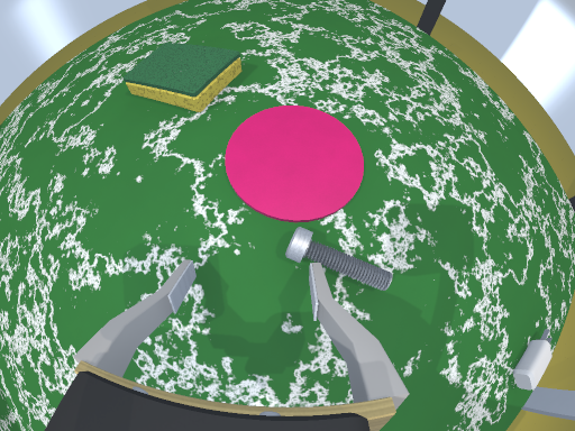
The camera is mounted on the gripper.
> What's the camera depth reading for the coaster at <294, 163>?
Options: 32.2 centimeters | 7.3 centimeters | 67.6 centimeters | 15.3 centimeters
15.3 centimeters
> Guess how far the bolt at <336, 260> is from the lens.
Options: 6.9 centimeters | 12.3 centimeters
12.3 centimeters
> Tell me the distance from the camera to the spot at <239, 124>.
Options: 7.0 centimeters | 10.9 centimeters | 16.9 centimeters
16.9 centimeters
> From where this photo was taken, how far away is the spot at <501, 218>?
Options: 9.3 centimeters | 15.3 centimeters
15.3 centimeters
> What distance separates the sponge at <184, 74> from the camera?
Options: 33.9 centimeters | 15.7 centimeters
15.7 centimeters
